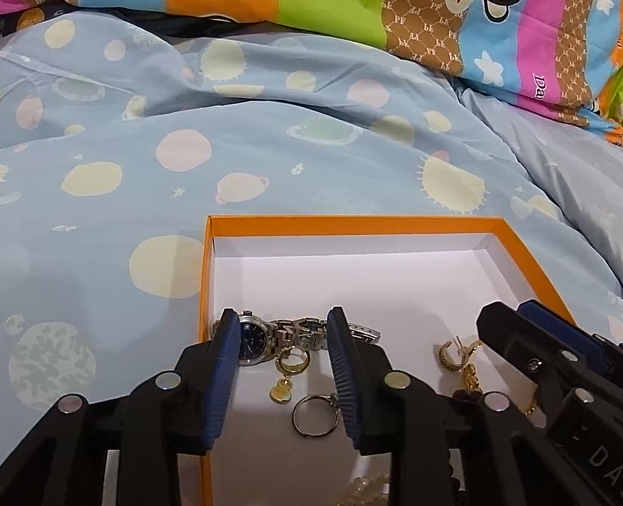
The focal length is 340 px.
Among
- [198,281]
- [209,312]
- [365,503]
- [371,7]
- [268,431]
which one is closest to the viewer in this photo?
[365,503]

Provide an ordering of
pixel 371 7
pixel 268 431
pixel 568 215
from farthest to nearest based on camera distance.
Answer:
pixel 371 7 → pixel 568 215 → pixel 268 431

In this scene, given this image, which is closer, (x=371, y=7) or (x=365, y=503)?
(x=365, y=503)

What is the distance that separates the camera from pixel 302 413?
136 millimetres

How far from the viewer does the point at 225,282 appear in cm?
17.8

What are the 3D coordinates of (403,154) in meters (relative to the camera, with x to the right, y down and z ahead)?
(0.086, -0.089, 0.295)

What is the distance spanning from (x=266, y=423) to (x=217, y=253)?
99 millimetres

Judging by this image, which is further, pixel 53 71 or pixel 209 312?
pixel 53 71

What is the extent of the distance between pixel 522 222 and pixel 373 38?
0.29 metres

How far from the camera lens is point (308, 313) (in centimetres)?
17.4

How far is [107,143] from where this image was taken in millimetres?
252

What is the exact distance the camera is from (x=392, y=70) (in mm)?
343

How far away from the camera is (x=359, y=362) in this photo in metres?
0.09

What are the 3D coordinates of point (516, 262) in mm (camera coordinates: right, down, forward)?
(146, 9, 208)

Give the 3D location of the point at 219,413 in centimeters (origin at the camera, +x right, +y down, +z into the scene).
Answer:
(-2.3, 4.3, 7.9)

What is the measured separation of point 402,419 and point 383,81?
1.197 feet

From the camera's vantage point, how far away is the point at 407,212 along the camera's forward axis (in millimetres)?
258

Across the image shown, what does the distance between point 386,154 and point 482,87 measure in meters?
0.33

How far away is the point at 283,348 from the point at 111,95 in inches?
14.16

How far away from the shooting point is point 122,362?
13.3 cm

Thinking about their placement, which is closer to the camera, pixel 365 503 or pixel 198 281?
pixel 365 503

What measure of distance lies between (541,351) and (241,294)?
0.14 metres

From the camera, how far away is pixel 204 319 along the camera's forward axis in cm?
13.9
